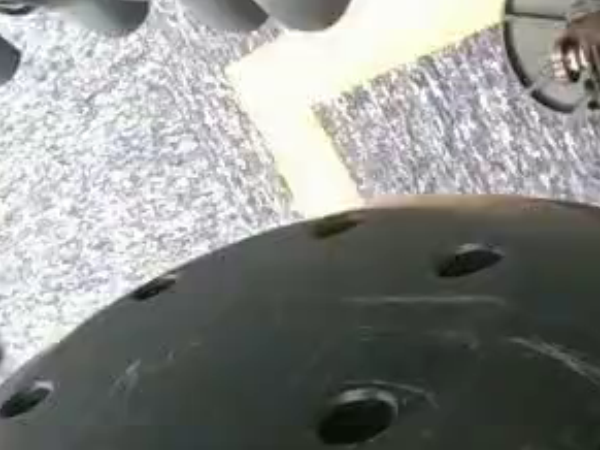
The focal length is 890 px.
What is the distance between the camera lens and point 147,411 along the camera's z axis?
0.104 metres

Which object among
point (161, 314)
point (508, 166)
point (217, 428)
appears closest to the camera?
point (217, 428)

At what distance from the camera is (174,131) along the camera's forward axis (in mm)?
605

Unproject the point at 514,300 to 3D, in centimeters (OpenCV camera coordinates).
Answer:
(2.3, 0.8, 10.2)

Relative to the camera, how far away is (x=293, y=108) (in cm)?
57.1

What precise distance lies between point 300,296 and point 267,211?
1.595 ft

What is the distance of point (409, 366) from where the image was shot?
0.096m

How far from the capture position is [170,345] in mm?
117

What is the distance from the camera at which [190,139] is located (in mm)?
604

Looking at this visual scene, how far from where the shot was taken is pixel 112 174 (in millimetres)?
635

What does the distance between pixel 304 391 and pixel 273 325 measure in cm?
1.7

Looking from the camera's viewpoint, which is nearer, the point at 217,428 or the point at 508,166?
the point at 217,428

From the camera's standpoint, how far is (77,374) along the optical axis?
12.0cm

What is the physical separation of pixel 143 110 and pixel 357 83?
15.4cm

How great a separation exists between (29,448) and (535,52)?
1.450ft

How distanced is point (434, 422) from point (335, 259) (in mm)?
40

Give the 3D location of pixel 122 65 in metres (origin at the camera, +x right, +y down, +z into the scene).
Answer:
(-0.123, -0.111, 0.600)

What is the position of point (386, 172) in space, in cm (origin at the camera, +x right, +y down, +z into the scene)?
(5.0, -3.3, 56.5)

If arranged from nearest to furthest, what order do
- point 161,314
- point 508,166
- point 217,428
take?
point 217,428 → point 161,314 → point 508,166

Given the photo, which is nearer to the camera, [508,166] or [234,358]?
[234,358]

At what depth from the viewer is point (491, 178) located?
1.787 feet
